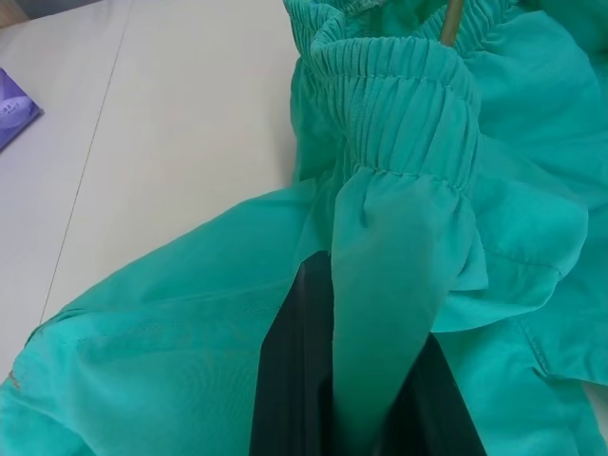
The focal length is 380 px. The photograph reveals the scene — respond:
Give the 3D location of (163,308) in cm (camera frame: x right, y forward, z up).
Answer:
(-5.2, 13.9, -2.9)

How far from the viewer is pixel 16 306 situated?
0.228 m

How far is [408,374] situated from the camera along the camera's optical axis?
0.060 meters

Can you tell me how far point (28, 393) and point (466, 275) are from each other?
6.30 inches

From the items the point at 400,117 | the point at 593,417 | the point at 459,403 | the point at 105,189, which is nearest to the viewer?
the point at 459,403

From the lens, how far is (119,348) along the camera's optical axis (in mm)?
136

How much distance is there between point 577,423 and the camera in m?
0.126

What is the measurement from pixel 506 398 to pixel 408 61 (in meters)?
0.116

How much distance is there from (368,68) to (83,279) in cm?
21.9

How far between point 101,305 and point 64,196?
0.574 ft

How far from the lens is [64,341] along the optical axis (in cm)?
14.0

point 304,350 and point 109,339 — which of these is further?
point 109,339

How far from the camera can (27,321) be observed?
21.8cm

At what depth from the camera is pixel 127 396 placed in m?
0.124

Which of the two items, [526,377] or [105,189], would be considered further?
[105,189]

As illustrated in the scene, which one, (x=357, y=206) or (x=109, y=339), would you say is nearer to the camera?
(x=357, y=206)

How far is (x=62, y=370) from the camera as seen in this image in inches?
5.37

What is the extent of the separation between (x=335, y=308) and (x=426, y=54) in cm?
5.7

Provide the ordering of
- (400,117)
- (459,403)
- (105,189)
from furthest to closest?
(105,189) > (400,117) > (459,403)

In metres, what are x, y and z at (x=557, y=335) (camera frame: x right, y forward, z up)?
(0.089, 0.130, -0.037)

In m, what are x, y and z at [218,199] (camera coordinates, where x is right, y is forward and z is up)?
(-0.054, 0.238, 0.020)

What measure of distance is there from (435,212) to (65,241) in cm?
26.1

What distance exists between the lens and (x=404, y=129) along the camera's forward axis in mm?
76
